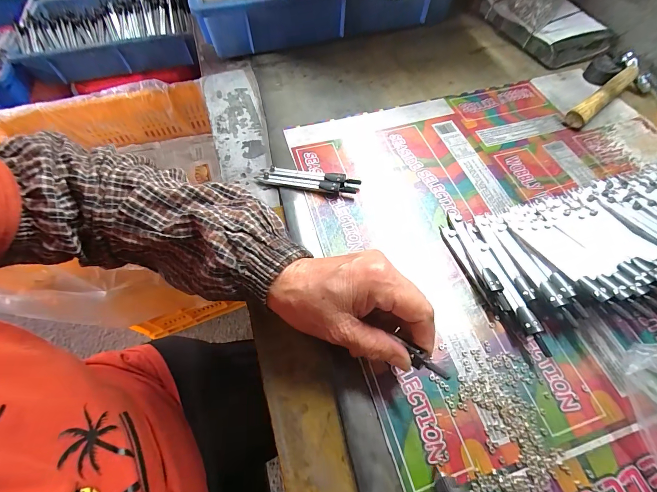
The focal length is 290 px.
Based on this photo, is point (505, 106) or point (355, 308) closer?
point (355, 308)

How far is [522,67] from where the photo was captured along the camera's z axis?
0.44 metres

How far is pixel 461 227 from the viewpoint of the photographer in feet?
1.00

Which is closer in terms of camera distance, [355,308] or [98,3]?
[355,308]

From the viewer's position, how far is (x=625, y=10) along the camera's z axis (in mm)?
423

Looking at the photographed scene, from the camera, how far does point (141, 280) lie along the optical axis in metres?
0.58

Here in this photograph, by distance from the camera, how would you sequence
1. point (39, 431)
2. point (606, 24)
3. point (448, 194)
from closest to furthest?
point (39, 431) → point (448, 194) → point (606, 24)

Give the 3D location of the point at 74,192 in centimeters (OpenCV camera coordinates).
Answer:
(-20.1, -4.2, 23.2)

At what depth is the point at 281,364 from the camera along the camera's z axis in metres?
0.24

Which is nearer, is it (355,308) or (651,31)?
(355,308)

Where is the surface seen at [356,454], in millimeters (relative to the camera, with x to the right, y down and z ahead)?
(20, 149, 210)

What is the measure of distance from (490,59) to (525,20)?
7.6 cm

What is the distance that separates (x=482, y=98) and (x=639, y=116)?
0.20 m

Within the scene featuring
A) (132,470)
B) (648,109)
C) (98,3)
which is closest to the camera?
(132,470)

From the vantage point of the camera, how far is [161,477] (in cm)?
25.3

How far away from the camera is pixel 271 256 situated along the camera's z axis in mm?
204

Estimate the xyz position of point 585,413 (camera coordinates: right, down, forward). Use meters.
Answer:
(0.197, 0.129, 0.226)

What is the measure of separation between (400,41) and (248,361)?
22.08 inches

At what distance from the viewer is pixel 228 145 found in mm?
371

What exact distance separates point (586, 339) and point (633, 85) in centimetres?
39.9

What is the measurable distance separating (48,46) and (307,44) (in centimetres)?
65.5

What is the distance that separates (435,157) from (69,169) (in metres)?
0.36

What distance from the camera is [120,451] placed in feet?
0.71
